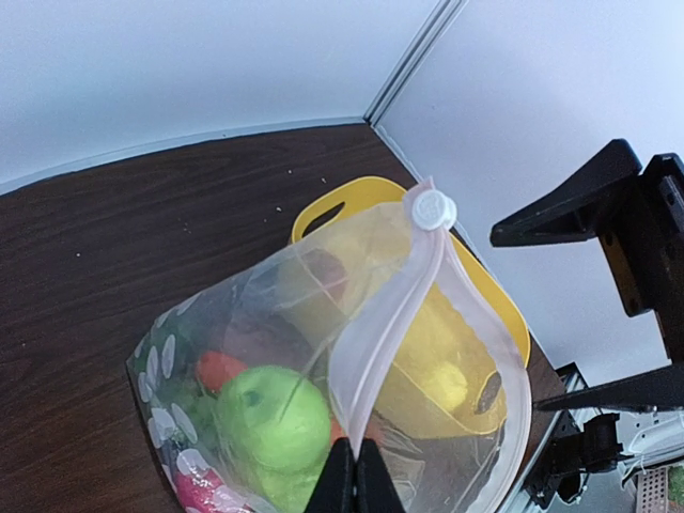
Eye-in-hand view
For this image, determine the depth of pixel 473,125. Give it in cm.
63.0 centimeters
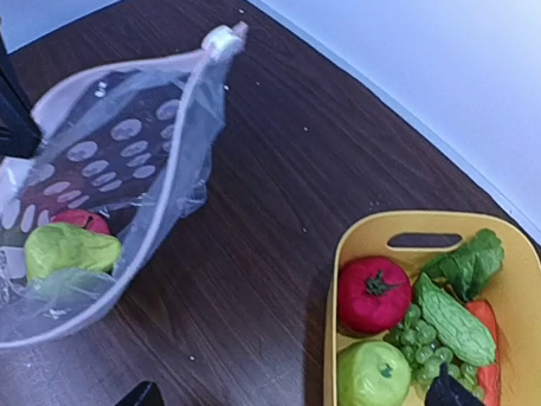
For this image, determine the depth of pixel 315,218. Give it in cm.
47.1 centimeters
